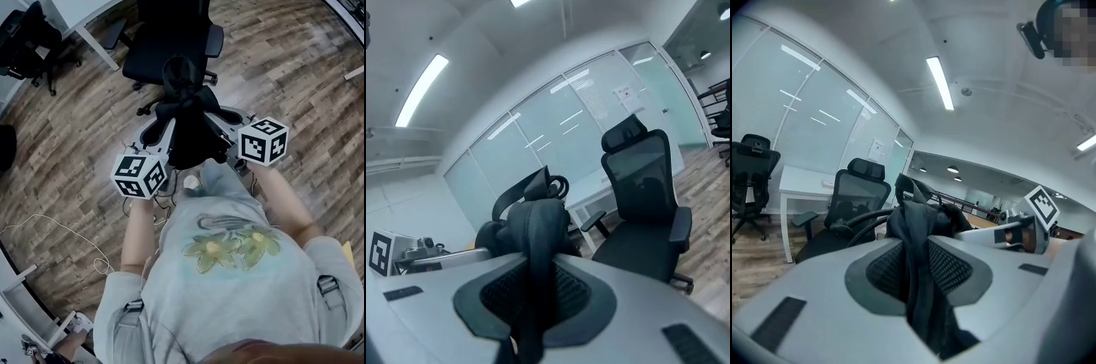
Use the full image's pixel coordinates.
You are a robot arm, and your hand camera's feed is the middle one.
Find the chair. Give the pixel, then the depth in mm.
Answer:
(645, 211), 743 mm

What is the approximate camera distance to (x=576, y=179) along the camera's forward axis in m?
1.975

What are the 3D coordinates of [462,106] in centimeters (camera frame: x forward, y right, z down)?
(197.3, -163.9, -149.4)

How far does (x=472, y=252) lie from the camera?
0.394 feet

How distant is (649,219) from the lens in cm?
73.4

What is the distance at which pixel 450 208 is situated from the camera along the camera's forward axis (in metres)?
2.342

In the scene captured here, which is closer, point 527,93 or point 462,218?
point 527,93

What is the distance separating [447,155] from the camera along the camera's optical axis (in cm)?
234.7

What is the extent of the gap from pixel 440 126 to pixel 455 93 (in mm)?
812

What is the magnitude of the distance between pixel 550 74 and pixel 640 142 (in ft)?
6.275

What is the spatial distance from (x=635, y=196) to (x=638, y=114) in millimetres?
1606

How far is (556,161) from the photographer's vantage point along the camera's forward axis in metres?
1.982

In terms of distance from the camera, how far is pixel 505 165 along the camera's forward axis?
214.7cm

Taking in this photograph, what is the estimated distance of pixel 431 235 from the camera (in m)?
1.785

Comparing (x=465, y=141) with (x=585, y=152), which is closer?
(x=585, y=152)

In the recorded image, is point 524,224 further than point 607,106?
No

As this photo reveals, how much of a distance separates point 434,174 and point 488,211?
5.506ft

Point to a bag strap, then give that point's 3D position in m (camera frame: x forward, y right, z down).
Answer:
(538,231), at (0.092, -0.007, 0.037)

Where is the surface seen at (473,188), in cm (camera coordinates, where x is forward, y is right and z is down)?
(235.3, -152.0, 12.6)
